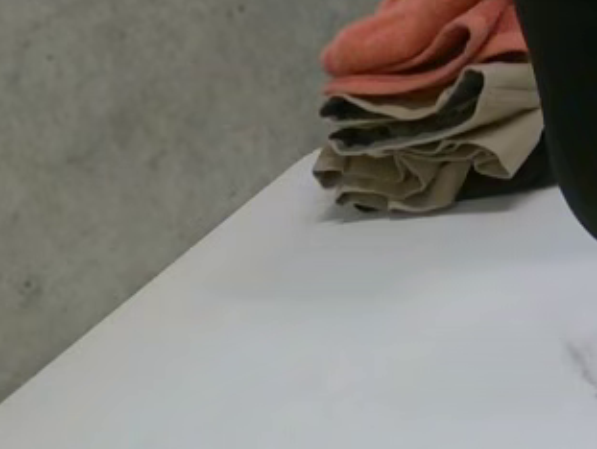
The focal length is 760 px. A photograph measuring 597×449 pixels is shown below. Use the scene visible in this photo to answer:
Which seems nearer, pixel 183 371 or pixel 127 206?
pixel 183 371

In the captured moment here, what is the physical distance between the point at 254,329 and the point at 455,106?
0.224 m

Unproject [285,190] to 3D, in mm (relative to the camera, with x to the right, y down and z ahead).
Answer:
(-17, -40, 892)

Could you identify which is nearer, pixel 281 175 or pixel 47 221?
pixel 47 221

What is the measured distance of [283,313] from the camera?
0.588 m

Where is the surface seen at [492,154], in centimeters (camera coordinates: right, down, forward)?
(13.8, -5.1, 56.4)

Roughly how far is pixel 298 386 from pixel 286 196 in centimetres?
40.8

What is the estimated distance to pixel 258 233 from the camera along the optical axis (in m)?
0.794

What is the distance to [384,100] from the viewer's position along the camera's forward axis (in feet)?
2.027

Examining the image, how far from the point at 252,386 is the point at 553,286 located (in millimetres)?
197

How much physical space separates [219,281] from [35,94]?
0.268 m

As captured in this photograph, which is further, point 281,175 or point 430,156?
point 281,175

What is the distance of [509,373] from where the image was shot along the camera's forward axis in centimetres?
41.5

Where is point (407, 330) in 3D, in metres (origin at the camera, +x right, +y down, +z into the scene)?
(0.066, 0.066, 0.491)

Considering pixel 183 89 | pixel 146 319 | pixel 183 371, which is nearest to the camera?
pixel 183 371

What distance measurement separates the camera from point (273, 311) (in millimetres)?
601

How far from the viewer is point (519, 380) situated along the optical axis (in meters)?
0.406

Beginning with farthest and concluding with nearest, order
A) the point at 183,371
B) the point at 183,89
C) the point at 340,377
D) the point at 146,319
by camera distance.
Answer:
the point at 183,89, the point at 146,319, the point at 183,371, the point at 340,377

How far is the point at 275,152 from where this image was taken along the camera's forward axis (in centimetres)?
97.2

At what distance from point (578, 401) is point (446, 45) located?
0.308 m

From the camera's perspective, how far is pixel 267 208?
2.833 ft

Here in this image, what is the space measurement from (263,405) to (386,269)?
155 millimetres

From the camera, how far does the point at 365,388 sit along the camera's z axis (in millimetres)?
454
